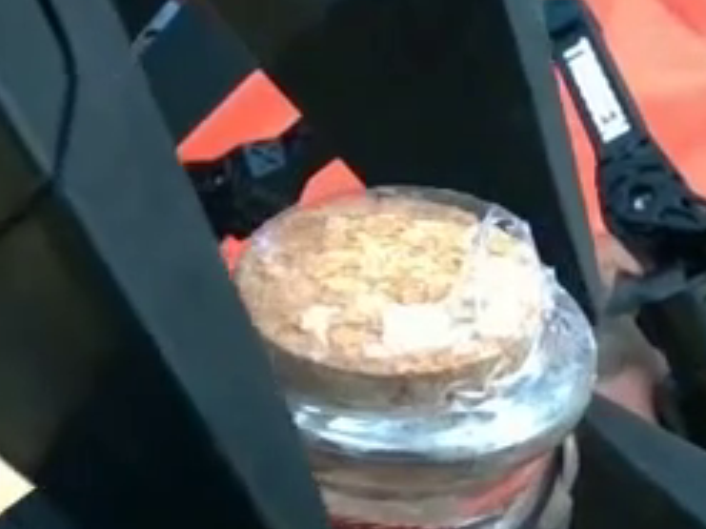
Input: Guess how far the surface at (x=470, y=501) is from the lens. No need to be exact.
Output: The camera is 9 cm from the surface at (x=470, y=501).
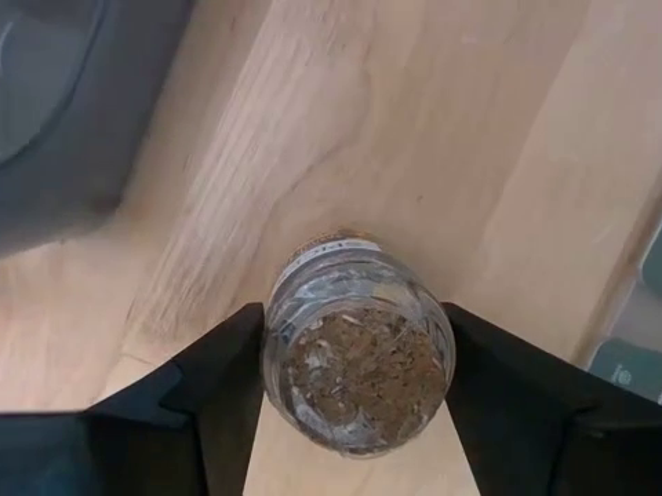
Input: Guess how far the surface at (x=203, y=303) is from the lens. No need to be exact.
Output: The camera is 15 cm from the surface at (x=203, y=303).
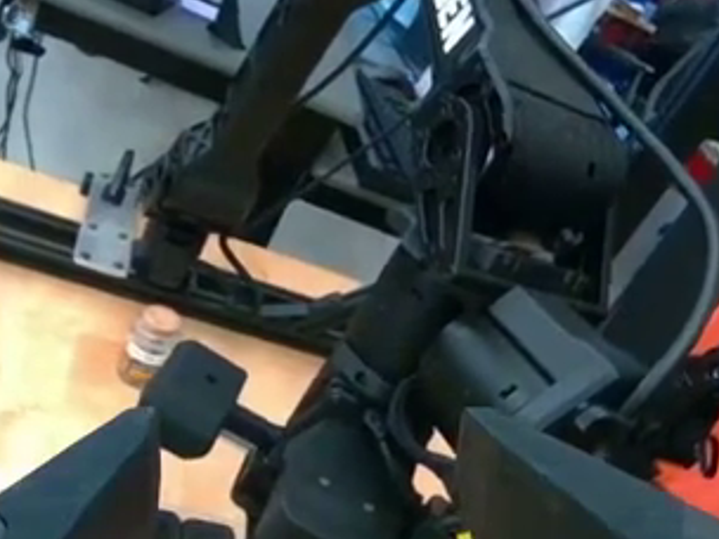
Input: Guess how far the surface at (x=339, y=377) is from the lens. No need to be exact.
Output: The camera is 34 cm from the surface at (x=339, y=377).
